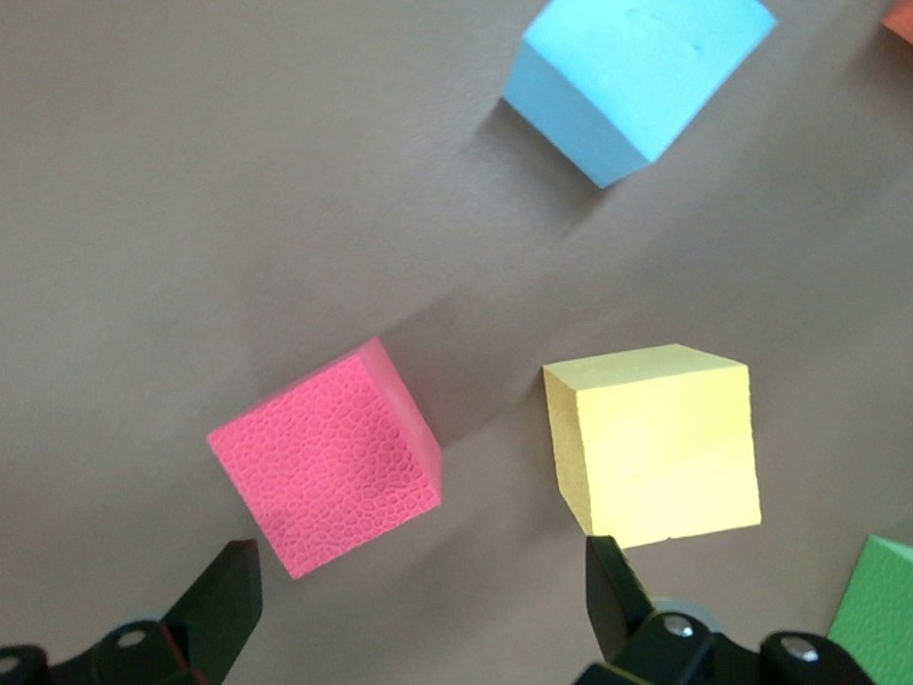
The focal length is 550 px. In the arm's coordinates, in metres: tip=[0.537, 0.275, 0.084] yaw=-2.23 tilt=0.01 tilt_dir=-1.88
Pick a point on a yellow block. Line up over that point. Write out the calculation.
Yellow block: at (655, 443)
Where the gripper would land: (427, 506)
Gap right in the image ≈ 0.082 m
Gap up in the image ≈ 0.020 m
Image right, in the arm's axes = (cos(yaw), sin(yaw)) = (cos(-2.23), sin(-2.23)) = (-0.612, -0.790)
Image up, in the arm's axes = (-sin(yaw), cos(yaw)) = (0.790, -0.612)
Move = gap right × image right + gap up × image up = 0.082 × (-0.612, -0.790) + 0.020 × (0.790, -0.612) = (-0.034, -0.077) m
Goal = tip + move = (0.537, 0.275) + (-0.034, -0.077) = (0.503, 0.198) m
Distance to move = √((-0.034)² + (-0.077)²) = 0.084 m
Lined up before the move (within 0.02 m)? 0.084 ≥ 0.02, so no
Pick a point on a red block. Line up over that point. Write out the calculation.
Red block: at (330, 458)
Where the gripper would land: (427, 506)
Gap right in the image ≈ -0.032 m
Gap up in the image ≈ 0.018 m
Image right, in the arm's axes = (cos(yaw), sin(yaw)) = (cos(-2.23), sin(-2.23)) = (-0.612, -0.790)
Image up, in the arm's axes = (-sin(yaw), cos(yaw)) = (0.790, -0.612)
Move = gap right × image right + gap up × image up = -0.032 × (-0.612, -0.790) + 0.018 × (0.790, -0.612) = (0.034, 0.014) m
Goal = tip + move = (0.537, 0.275) + (0.034, 0.014) = (0.571, 0.289) m
Distance to move = √(0.034² + 0.014²) = 0.037 m
Lined up before the move (within 0.02 m)? 0.037 ≥ 0.02, so no
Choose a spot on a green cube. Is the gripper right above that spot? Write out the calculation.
Green cube: at (878, 607)
Where the gripper would land: (427, 506)
Gap right in the image ≈ 0.204 m
Gap up in the image ≈ -0.074 m
Image right, in the arm's axes = (cos(yaw), sin(yaw)) = (cos(-2.23), sin(-2.23)) = (-0.612, -0.790)
Image up, in the arm's axes = (-sin(yaw), cos(yaw)) = (0.790, -0.612)
Move = gap right × image right + gap up × image up = 0.204 × (-0.612, -0.790) + (-0.074) × (0.790, -0.612) = (-0.183, -0.116) m
Goal = tip + move = (0.537, 0.275) + (-0.183, -0.116) = (0.354, 0.159) m
Distance to move = √((-0.183)² + (-0.116)²) = 0.217 m
Lined up (within 0.02 m)? 0.217 ≥ 0.02, so no
